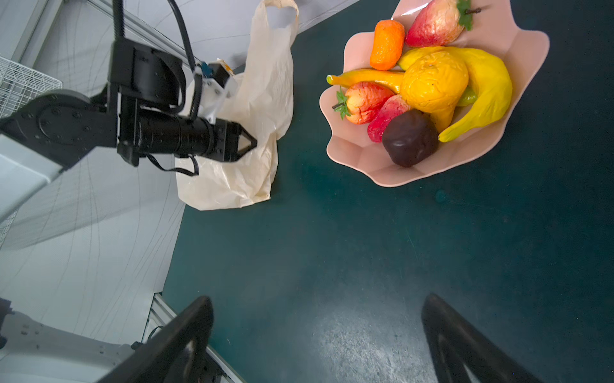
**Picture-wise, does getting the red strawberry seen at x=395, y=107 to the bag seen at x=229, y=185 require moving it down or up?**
down

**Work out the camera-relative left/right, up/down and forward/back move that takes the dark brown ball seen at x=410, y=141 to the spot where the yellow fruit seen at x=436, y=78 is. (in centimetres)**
right 2.0, up 5.9, back 1.5

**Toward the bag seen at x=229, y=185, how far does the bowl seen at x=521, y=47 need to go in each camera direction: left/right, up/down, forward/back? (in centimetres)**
left 37.1, down 13.0, forward 20.1

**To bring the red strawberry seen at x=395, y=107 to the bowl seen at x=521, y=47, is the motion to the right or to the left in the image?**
right

